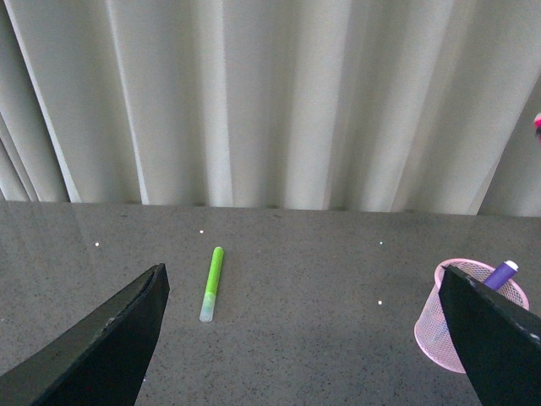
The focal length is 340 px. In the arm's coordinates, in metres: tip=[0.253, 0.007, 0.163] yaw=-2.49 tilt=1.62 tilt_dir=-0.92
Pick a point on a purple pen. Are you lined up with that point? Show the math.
Purple pen: at (504, 272)
Where the gripper would land if it went straight down: below the image
Offset right in the image ≈ 0.223 m
Offset up in the image ≈ 0.180 m
Image right, in the arm's axes = (cos(yaw), sin(yaw)) = (cos(-2.49), sin(-2.49)) = (-0.795, -0.606)
Image up, in the arm's axes = (-sin(yaw), cos(yaw)) = (0.606, -0.795)
Move = offset right · image right + offset up · image up = 0.223 · (-0.795, -0.606) + 0.180 · (0.606, -0.795) = (-0.068, -0.278) m
Goal = tip + move = (0.253, 0.007) + (-0.068, -0.278) = (0.185, -0.271) m
Length of the move = √((-0.068)² + (-0.278)²) = 0.286 m
Lined up (within 0.02 m)? 0.286 ≥ 0.02, so no
